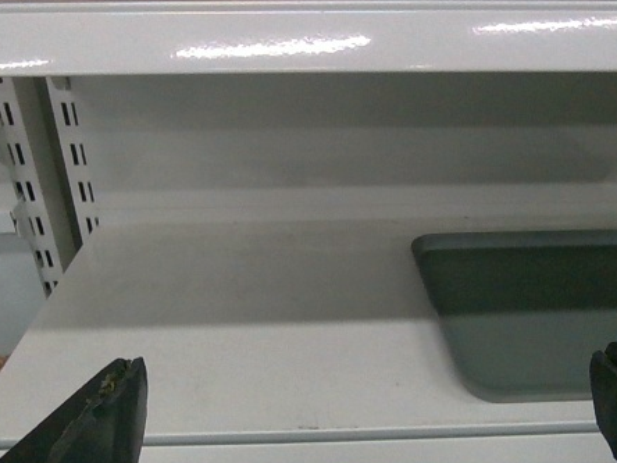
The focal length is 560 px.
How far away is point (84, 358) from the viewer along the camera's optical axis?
49.5cm

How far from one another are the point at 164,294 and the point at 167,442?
20.5 cm

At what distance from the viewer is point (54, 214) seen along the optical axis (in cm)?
70.2

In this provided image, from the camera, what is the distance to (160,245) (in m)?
0.68

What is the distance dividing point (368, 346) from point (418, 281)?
123 mm

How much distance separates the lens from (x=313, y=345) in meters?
0.50

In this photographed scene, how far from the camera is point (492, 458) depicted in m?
0.41

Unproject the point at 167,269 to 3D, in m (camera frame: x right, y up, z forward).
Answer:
(-0.157, -0.042, 0.630)

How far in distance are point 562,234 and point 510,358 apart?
0.26 m

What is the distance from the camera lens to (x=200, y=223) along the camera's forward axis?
2.367 feet

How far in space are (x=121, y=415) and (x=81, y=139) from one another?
0.62 m

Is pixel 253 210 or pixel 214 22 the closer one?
pixel 214 22

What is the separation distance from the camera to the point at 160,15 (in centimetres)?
27.9

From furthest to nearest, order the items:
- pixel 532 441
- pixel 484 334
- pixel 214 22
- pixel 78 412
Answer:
1. pixel 484 334
2. pixel 532 441
3. pixel 214 22
4. pixel 78 412

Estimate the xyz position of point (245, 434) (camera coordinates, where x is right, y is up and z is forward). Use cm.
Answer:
(-4.6, -14.9, 40.9)

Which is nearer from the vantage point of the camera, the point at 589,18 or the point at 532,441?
the point at 589,18

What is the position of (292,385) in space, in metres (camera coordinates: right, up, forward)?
(-0.013, -0.125, 0.453)

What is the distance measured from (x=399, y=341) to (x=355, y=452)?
123 millimetres

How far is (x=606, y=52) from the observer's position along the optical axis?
289mm

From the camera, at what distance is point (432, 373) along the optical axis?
46.1cm

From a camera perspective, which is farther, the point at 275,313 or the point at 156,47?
the point at 275,313

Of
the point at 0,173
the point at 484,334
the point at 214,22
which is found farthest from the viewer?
the point at 0,173

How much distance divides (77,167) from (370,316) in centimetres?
38.8
